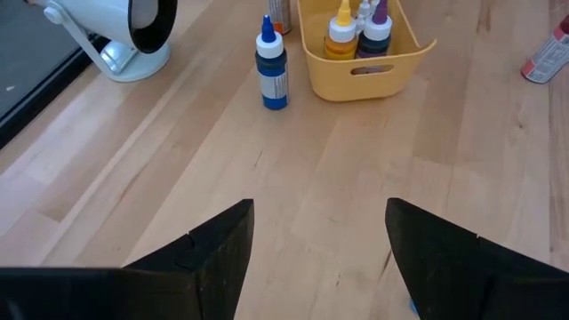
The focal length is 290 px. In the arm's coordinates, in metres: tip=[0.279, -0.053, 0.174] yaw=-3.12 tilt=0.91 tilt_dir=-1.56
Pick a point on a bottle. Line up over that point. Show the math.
Bottle: at (271, 52)
Going straight down, the gripper lands at: (298, 290)
Gap right in the picture ≈ -0.025 m
Gap up in the picture ≈ 0.212 m
Picture right, in the arm's axes = (cos(yaw), sin(yaw)) = (cos(-3.12), sin(-3.12)) = (-1.000, -0.022)
Picture up, in the arm's axes = (-sin(yaw), cos(yaw)) = (0.022, -1.000)
Move = gap right * picture right + gap up * picture up = -0.025 * (-1.000, -0.022) + 0.212 * (0.022, -1.000) = (0.030, -0.211) m
New position = tip + move = (0.279, -0.053) + (0.030, -0.211) = (0.309, -0.264) m
Distance to move = sqrt(0.030^2 + (-0.211)^2) = 0.213 m
Lined up before the move (within 0.02 m)? 0.213 >= 0.02, so no
